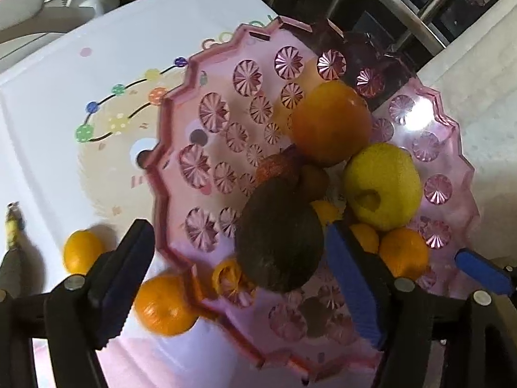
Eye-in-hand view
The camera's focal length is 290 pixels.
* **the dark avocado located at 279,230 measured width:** 5.6 centimetres
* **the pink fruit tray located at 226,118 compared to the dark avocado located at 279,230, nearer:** the dark avocado
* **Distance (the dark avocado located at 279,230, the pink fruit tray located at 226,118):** 9.8 centimetres
